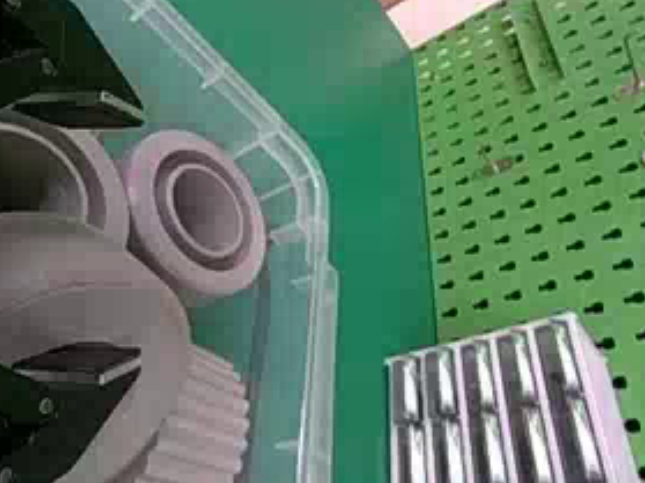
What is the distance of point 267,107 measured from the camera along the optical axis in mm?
302

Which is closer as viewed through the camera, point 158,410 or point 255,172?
point 158,410

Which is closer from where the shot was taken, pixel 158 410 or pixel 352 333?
pixel 158 410

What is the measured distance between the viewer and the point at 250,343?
0.293 meters

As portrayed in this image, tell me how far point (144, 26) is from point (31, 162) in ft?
0.289

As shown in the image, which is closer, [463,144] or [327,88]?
[327,88]

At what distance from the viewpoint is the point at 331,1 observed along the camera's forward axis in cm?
87.5

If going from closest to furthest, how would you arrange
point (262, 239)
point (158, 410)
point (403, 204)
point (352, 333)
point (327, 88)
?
1. point (158, 410)
2. point (262, 239)
3. point (352, 333)
4. point (327, 88)
5. point (403, 204)

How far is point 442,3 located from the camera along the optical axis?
4.280ft

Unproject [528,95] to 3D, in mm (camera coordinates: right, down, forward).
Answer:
(374, -265, 879)

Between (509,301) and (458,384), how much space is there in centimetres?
23.1

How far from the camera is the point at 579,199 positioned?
71.2cm

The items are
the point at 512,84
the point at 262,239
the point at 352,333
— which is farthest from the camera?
the point at 512,84

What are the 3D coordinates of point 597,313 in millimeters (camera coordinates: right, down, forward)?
(364, 95, 635)

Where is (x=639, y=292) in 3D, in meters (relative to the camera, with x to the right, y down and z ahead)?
(0.398, 0.064, 0.598)

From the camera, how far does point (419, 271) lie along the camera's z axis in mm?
778

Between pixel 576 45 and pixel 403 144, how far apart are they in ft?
1.180

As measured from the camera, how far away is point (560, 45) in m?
0.889

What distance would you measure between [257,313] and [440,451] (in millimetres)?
305

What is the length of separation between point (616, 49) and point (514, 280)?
1.483ft

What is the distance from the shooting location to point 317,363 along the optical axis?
0.267 m

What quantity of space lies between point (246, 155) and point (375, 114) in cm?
58.0

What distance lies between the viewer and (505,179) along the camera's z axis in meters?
0.817
